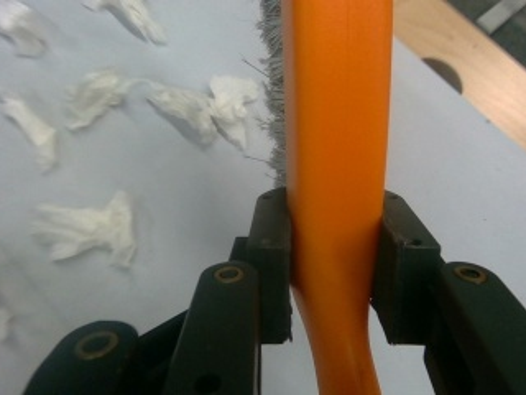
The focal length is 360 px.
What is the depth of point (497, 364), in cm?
4.9
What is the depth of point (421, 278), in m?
0.075
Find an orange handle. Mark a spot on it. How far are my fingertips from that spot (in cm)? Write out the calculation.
Where the fingertips would meet: at (323, 218), depth ≈ 11.2 cm
Orange handle: at (337, 30), depth ≈ 7.3 cm
Ahead = object depth - fingertip depth = 7.3 - 11.2 = -3.9 cm
Right of the fingertips ≈ 0.0 cm
Down from the fingertips ≈ -4.1 cm
Straight-line distance = √(ahead² + right² + down²) = √((-3.9)² + 0.0² + (-4.1)²) = 5.7 cm
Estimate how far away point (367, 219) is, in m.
0.084
